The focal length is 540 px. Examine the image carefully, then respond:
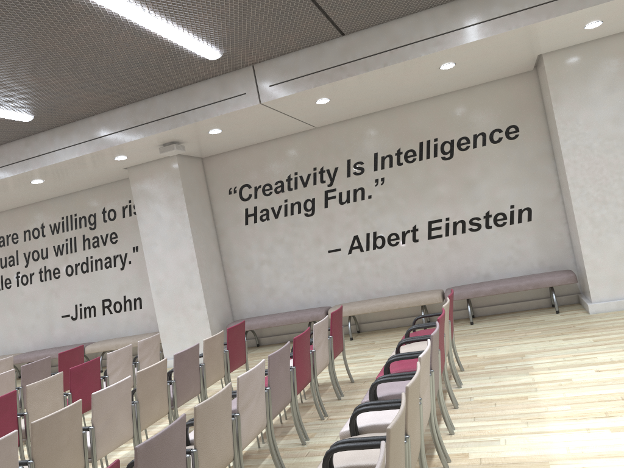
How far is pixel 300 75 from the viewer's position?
6.66 meters

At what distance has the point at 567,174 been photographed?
718 cm

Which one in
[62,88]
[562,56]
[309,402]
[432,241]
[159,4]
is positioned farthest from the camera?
[432,241]

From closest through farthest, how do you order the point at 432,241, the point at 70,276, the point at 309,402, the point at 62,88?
1. the point at 309,402
2. the point at 62,88
3. the point at 432,241
4. the point at 70,276

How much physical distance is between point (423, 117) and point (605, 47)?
262 centimetres

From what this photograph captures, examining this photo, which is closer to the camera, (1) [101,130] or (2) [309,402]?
(2) [309,402]

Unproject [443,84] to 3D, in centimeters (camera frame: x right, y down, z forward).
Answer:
(188, -215, 775)

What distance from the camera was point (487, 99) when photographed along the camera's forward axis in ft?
27.0

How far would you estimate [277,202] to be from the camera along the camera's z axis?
9.41 meters

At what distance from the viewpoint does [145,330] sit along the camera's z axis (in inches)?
410

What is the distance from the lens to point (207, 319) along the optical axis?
9005 mm

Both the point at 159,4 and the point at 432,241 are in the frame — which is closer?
the point at 159,4

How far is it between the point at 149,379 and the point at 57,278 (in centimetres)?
740

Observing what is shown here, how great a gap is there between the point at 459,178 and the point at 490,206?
647mm

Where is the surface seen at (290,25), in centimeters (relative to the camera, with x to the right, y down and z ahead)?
(-23, -226, 583)

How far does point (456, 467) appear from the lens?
3.64 m

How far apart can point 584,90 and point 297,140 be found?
439 centimetres

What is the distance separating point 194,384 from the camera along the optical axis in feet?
17.5

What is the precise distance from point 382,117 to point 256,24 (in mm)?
3572

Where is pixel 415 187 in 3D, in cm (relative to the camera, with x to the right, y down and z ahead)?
(166, -74, 865)

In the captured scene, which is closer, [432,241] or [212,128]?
[212,128]

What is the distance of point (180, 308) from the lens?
9.16m

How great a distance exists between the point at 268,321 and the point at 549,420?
5480 millimetres
